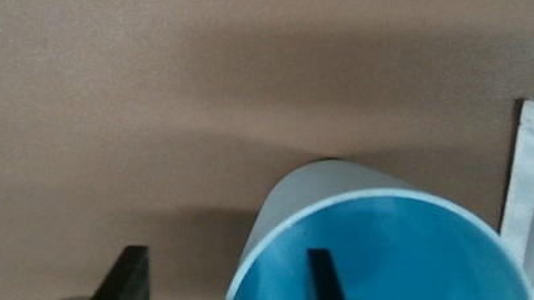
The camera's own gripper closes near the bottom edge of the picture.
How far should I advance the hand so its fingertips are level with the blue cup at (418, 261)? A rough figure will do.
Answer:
2 centimeters
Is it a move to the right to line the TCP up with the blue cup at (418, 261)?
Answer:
yes
